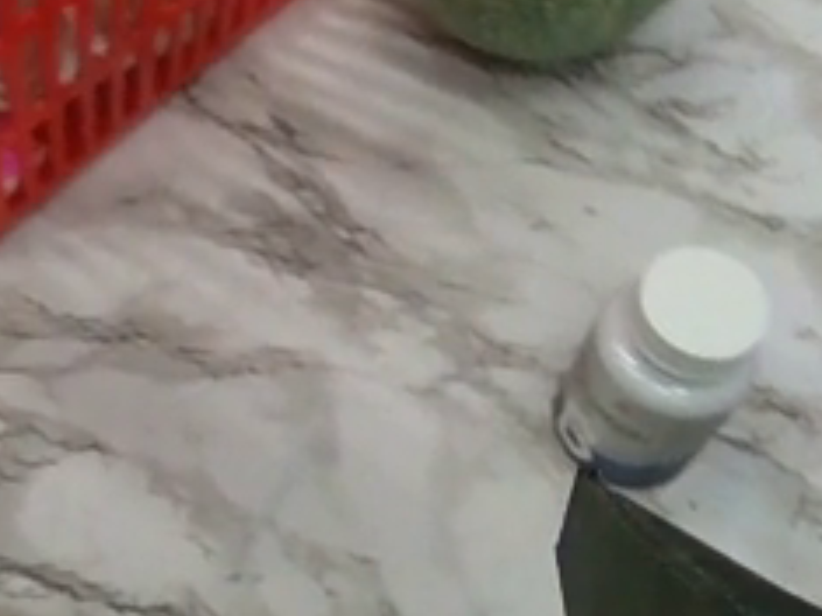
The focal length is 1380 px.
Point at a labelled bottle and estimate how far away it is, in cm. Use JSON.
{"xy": [659, 376], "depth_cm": 40.8}
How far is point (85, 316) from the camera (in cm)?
49.1
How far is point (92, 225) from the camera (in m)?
0.510
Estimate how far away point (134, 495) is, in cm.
45.9
